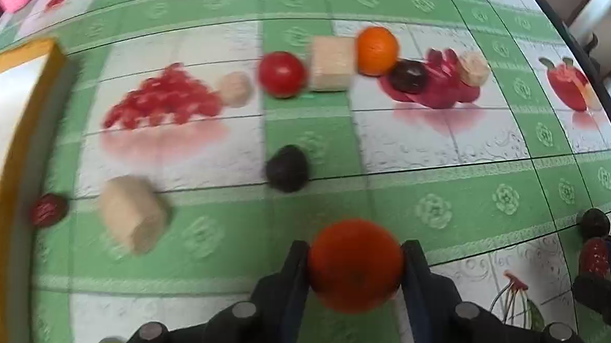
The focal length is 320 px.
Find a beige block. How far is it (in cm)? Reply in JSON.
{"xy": [331, 54], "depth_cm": 18.4}
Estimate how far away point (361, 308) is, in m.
0.107
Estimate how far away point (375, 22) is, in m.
0.253
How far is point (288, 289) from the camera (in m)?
0.090
